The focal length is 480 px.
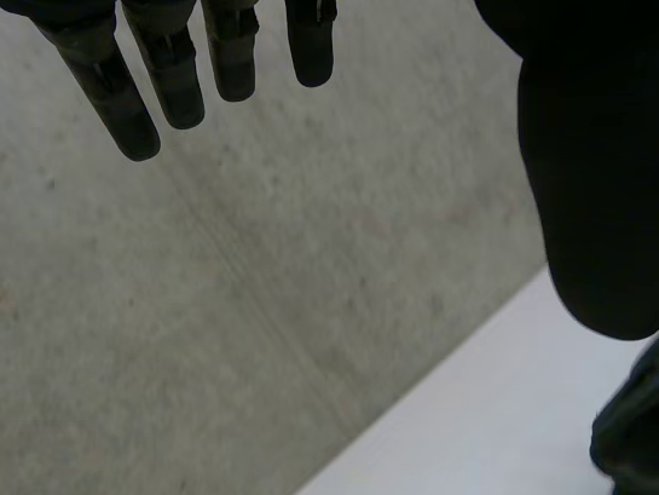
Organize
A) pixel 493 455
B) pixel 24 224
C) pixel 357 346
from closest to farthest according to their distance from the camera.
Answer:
pixel 493 455, pixel 24 224, pixel 357 346

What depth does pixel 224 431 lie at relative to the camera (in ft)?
1.913

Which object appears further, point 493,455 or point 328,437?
point 328,437

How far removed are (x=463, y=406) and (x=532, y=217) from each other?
1.352ft

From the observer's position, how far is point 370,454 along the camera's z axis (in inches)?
22.38

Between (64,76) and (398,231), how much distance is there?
0.491 m

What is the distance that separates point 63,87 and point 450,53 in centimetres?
59.4

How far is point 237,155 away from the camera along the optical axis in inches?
25.81

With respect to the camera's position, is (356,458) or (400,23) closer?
(356,458)

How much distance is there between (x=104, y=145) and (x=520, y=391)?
1.863 feet

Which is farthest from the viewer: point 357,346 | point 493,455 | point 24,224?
point 357,346

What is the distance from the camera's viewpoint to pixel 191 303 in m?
0.599

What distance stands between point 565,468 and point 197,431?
0.411 m

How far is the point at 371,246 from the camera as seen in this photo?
2.293ft

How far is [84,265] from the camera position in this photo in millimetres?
566

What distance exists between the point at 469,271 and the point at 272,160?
349mm

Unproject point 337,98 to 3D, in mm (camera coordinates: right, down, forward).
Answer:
(13, -224, 725)

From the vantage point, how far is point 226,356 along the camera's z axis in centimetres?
60.1

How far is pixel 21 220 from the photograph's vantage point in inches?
21.73

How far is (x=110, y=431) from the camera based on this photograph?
0.542 metres

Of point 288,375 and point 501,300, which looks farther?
point 501,300

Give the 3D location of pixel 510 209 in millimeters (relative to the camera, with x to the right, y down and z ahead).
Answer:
(303, -62, 797)

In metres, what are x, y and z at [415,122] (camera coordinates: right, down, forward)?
(0.137, -0.198, 0.764)
